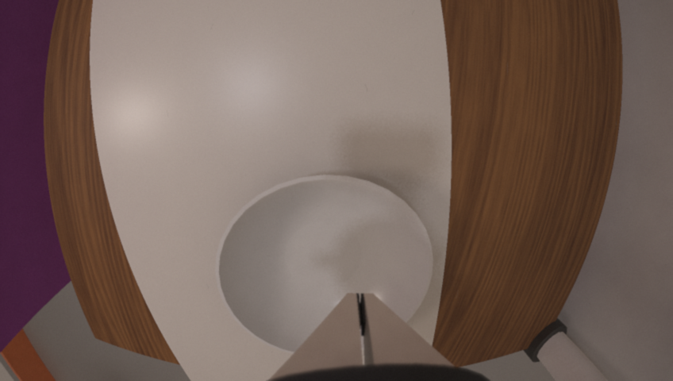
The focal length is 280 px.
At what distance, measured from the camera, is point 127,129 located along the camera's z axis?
19.8 cm

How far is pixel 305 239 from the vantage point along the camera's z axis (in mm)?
240

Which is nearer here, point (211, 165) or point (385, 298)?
point (211, 165)

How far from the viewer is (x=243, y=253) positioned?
217 millimetres

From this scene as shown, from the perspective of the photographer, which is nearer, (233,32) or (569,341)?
(233,32)

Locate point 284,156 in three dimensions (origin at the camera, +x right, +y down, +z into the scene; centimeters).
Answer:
(-4.3, -2.8, 22.2)

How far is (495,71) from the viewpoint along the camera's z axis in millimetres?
218

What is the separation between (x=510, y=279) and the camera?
291mm

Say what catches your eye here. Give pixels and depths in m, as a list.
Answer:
- bowl [320,256]: 0.246 m

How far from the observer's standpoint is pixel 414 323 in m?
0.29

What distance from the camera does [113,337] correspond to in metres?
0.26

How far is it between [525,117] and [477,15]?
11.5 centimetres

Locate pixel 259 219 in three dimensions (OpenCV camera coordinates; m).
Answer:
(-0.061, 0.023, 0.212)

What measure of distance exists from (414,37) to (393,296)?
0.765ft

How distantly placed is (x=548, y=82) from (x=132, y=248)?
483mm

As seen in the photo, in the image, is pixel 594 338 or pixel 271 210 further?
pixel 594 338

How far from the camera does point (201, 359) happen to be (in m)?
0.28

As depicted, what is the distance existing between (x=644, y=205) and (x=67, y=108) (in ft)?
2.62
